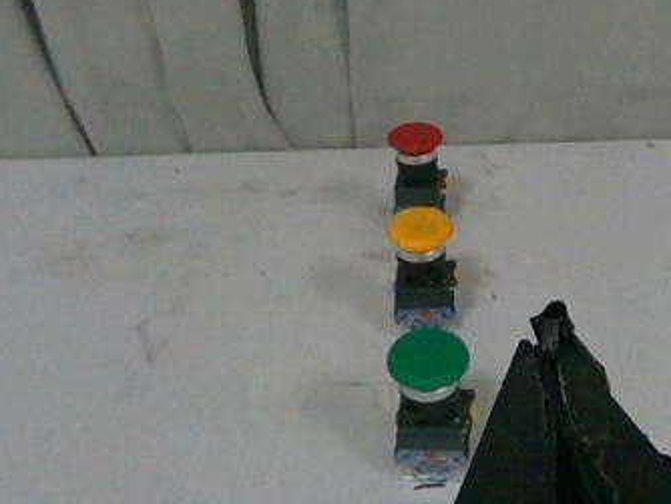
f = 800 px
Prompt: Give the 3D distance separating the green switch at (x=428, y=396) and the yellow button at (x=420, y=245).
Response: approx. 10.7 cm

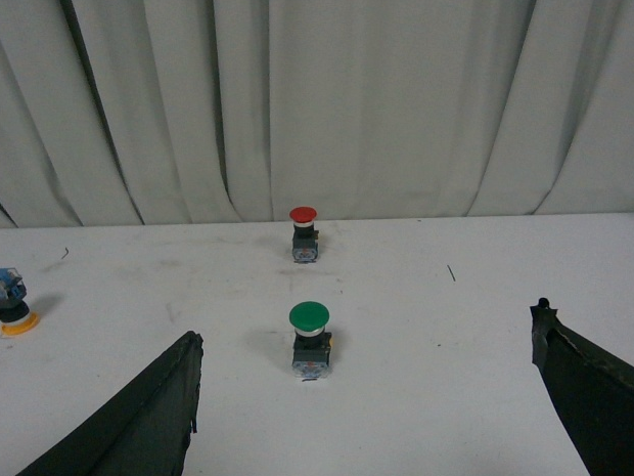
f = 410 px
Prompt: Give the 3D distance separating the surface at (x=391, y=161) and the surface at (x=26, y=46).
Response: approx. 52.4 cm

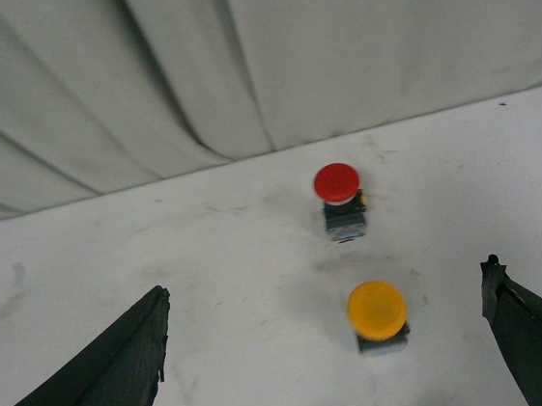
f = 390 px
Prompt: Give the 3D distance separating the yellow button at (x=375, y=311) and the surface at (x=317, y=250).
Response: approx. 12.5 cm

